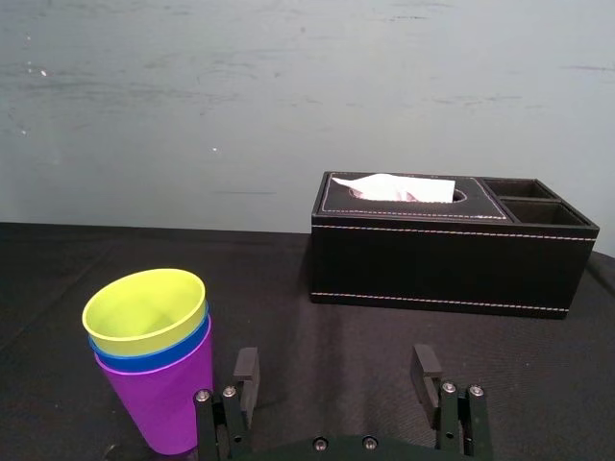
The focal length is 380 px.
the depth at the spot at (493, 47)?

approximately 60.4 cm

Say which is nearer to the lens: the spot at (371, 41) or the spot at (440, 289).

the spot at (440, 289)

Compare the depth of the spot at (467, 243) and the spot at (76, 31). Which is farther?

the spot at (76, 31)

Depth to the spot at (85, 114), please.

approximately 74.1 cm

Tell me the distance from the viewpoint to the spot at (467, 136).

approximately 67.5 cm

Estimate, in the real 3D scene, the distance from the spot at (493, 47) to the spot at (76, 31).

approximately 72.0 cm

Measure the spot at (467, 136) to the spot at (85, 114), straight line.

approximately 73.2 cm

